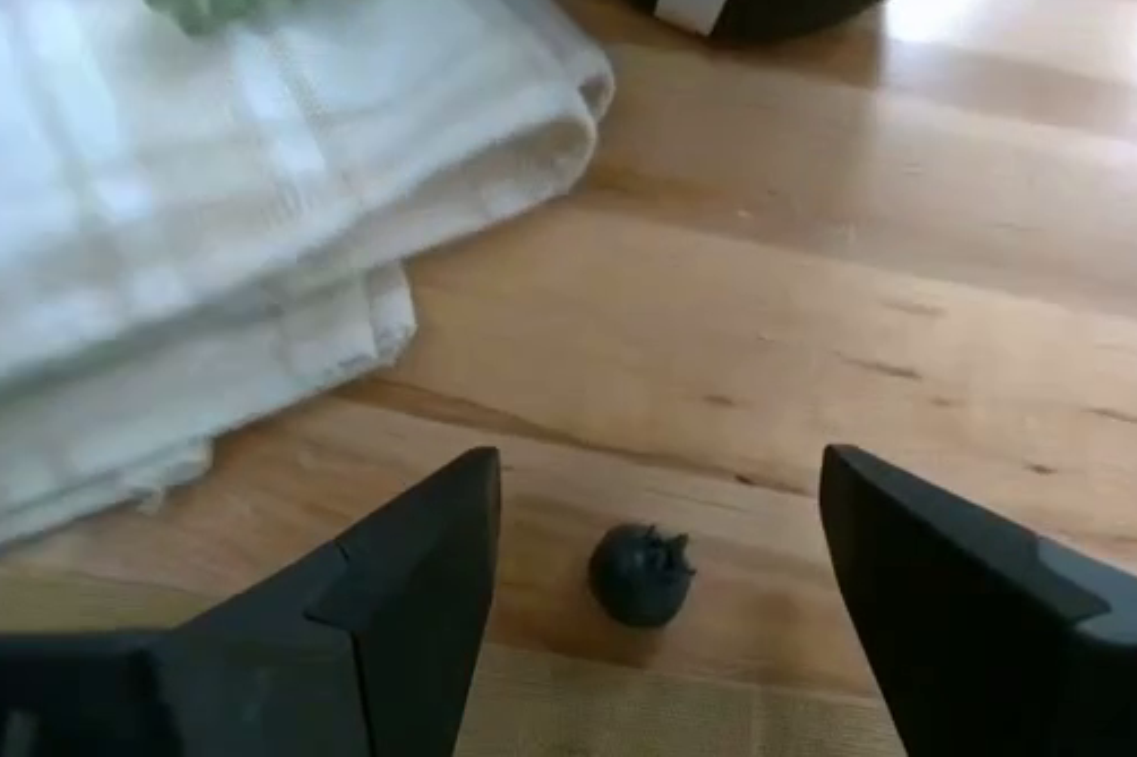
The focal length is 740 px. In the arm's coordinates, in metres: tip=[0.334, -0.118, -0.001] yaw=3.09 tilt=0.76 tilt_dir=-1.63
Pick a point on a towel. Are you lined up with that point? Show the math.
Towel: pixel (157, 193)
Going straight down, the gripper lands at: (662, 493)
Gap right in the picture: about -0.079 m
Gap up in the picture: about 0.041 m
Picture right, in the arm's axes = (cos(yaw), sin(yaw)) = (cos(3.09), sin(3.09)) = (-0.999, 0.052)
Picture up, in the arm's axes = (-sin(yaw), cos(yaw)) = (-0.052, -0.999)
Move = gap right * picture right + gap up * picture up = -0.079 * (-0.999, 0.052) + 0.041 * (-0.052, -0.999) = (0.077, -0.045) m
Goal = tip + move = (0.334, -0.118) + (0.077, -0.045) = (0.411, -0.163) m
Distance to move = sqrt(0.077^2 + (-0.045)^2) = 0.089 m
Lined up (within 0.02 m)? 0.089 >= 0.02, so no
